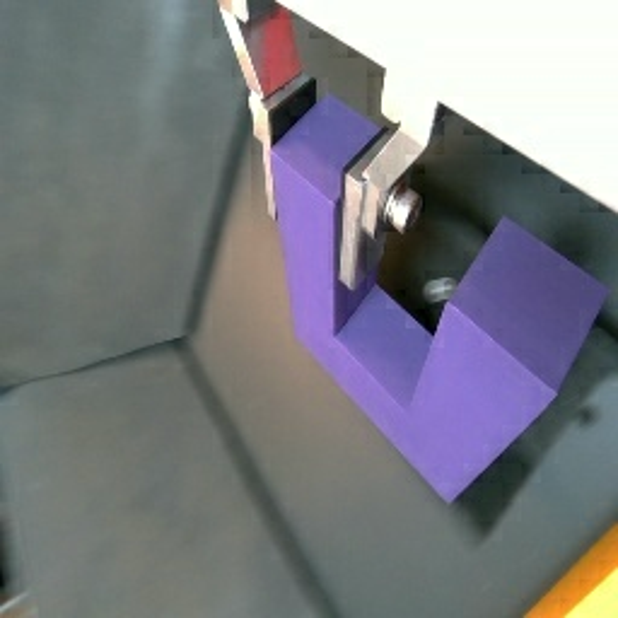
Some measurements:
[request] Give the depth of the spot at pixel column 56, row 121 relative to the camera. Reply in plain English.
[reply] The camera is 31.4 centimeters from the spot at pixel column 56, row 121.
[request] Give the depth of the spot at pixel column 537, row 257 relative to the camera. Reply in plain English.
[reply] The camera is 10.3 centimeters from the spot at pixel column 537, row 257.
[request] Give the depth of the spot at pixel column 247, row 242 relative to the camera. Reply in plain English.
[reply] The camera is 32.2 centimeters from the spot at pixel column 247, row 242.
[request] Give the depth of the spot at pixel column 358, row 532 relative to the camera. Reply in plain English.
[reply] The camera is 26.2 centimeters from the spot at pixel column 358, row 532.
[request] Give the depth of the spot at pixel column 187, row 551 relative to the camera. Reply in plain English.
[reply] The camera is 31.5 centimeters from the spot at pixel column 187, row 551.
